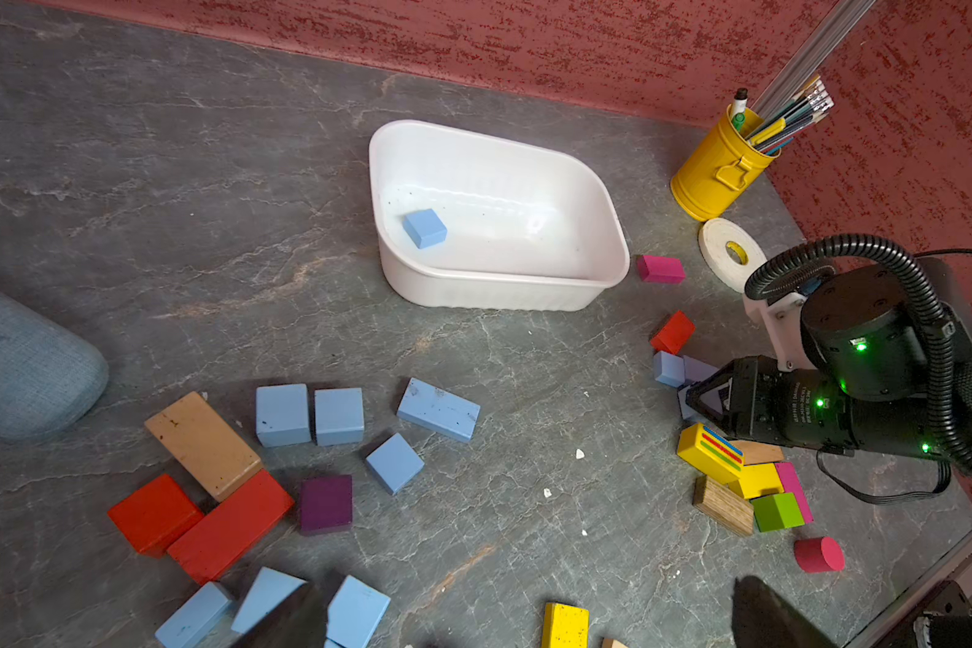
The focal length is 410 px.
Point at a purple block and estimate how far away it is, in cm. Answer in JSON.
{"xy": [327, 495], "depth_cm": 26.1}
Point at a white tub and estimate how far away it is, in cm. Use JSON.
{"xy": [532, 252], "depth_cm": 45.8}
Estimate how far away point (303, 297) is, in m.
0.340
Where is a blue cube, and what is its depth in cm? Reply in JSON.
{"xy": [335, 403], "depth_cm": 28.6}
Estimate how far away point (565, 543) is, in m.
0.338
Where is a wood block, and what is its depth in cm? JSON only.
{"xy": [192, 431], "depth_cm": 24.7}
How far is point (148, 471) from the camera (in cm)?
25.5
